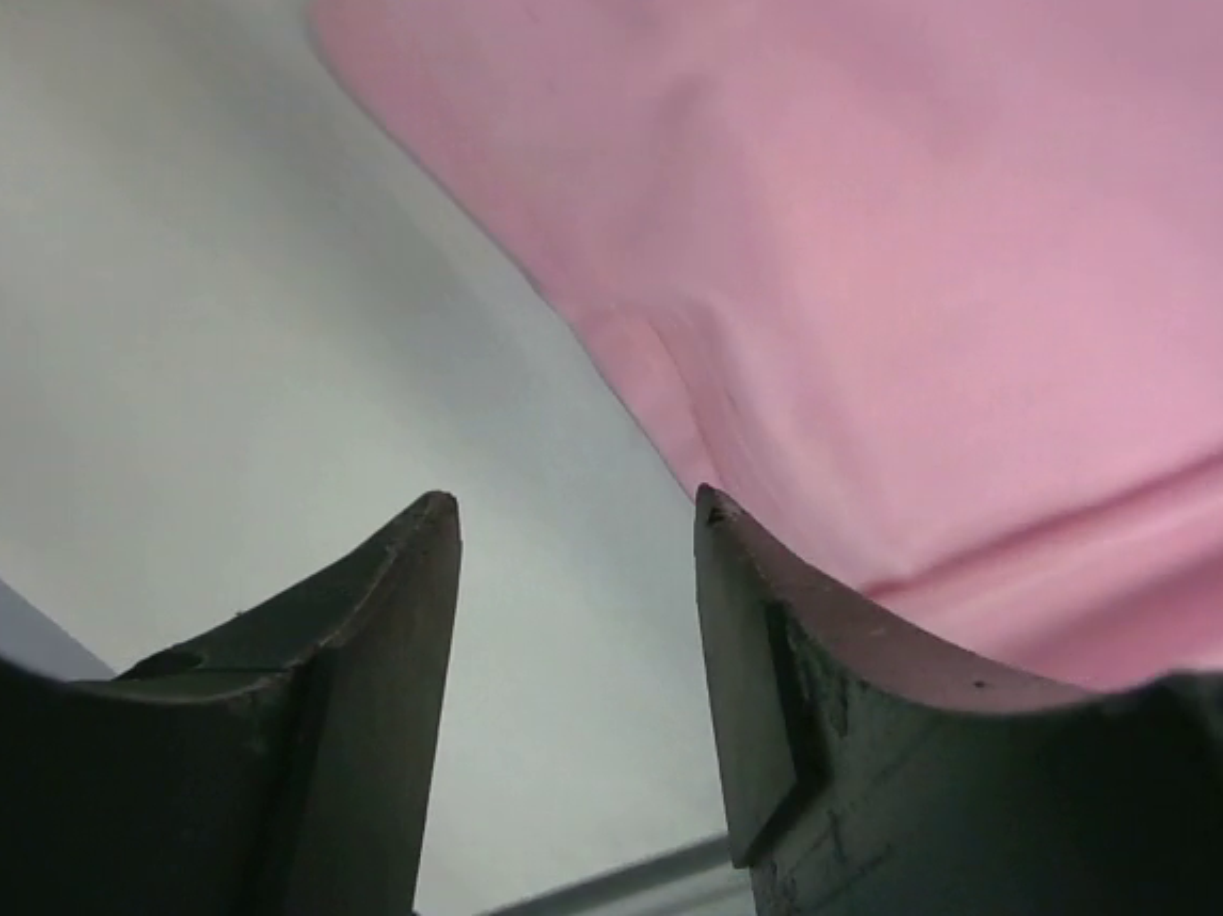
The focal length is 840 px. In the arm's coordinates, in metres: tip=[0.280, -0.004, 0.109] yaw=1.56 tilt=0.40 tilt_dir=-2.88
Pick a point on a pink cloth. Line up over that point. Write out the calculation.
Pink cloth: pixel (863, 174)
Spot straight below the gripper: (617, 314)
Gap right in the picture ≈ 0.062 m
Gap up in the picture ≈ 0.040 m
Picture right, in the arm's axes = (cos(yaw), sin(yaw)) = (cos(1.56), sin(1.56)) = (0.011, 1.000)
Picture up, in the arm's axes = (-sin(yaw), cos(yaw)) = (-1.000, 0.011)
Move = gap right × picture right + gap up × picture up = 0.062 × (0.011, 1.000) + 0.040 × (-1.000, 0.011) = (-0.039, 0.062) m
New position = tip + move = (0.280, -0.004) + (-0.039, 0.062) = (0.241, 0.058) m
Distance to move = √((-0.039)² + 0.062²) = 0.073 m
Lined up before the move (within 0.02 m)? 0.073 ≥ 0.02, so no
